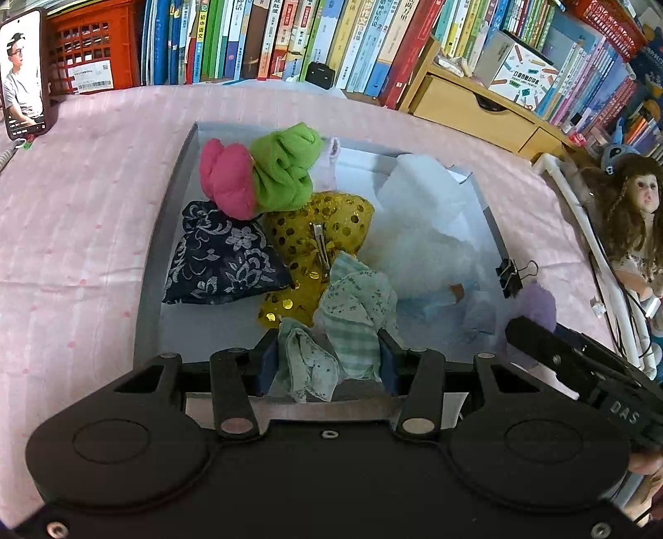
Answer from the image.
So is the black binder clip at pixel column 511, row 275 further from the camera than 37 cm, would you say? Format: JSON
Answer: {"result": false}
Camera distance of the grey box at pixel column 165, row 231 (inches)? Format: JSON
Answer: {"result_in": 7.3}
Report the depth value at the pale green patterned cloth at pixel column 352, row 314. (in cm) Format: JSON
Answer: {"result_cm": 13.2}
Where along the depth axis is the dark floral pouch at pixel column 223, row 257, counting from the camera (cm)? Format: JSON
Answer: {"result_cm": 17.8}
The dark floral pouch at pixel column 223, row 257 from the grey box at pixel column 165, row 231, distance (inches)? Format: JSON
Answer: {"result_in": 2.0}
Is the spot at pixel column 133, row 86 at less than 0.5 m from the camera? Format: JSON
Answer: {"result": true}
